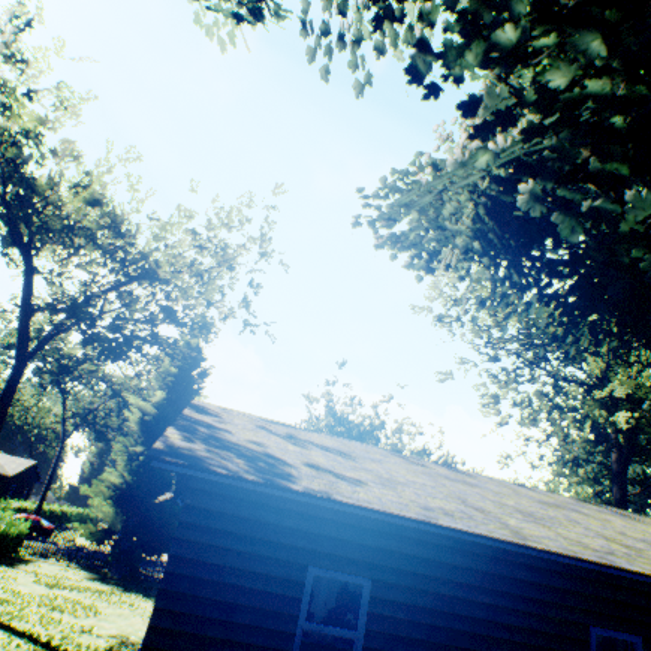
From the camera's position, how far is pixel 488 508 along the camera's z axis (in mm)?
8946

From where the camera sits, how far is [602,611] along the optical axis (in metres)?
8.22

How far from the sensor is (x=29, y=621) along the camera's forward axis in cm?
1441

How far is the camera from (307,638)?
51.1 feet

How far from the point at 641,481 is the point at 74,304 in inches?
1120

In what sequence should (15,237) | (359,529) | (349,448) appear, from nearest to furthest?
(359,529) → (349,448) → (15,237)

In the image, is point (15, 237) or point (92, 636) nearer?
point (92, 636)

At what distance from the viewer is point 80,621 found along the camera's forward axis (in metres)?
15.8

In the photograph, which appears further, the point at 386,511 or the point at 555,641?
the point at 555,641

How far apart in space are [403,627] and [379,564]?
0.95 metres

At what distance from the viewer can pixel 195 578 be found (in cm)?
678

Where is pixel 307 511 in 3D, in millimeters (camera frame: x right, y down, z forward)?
(-295, 2977, 7545)

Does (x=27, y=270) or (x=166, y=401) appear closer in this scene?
(x=27, y=270)

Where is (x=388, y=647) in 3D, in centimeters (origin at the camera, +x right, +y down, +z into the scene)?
(94, 489, 712)

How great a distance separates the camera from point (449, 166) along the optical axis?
34.9ft

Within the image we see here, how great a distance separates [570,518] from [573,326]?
5003 millimetres

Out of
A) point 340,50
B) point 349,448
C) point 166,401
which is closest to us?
point 340,50

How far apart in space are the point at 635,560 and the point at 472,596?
2.79 m

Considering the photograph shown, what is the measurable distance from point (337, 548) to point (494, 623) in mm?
2871

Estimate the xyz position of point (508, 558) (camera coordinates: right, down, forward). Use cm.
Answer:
(311, 401, 812)

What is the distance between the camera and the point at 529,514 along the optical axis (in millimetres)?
9535

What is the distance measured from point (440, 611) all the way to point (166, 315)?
1650 cm

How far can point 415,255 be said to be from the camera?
40.0 feet
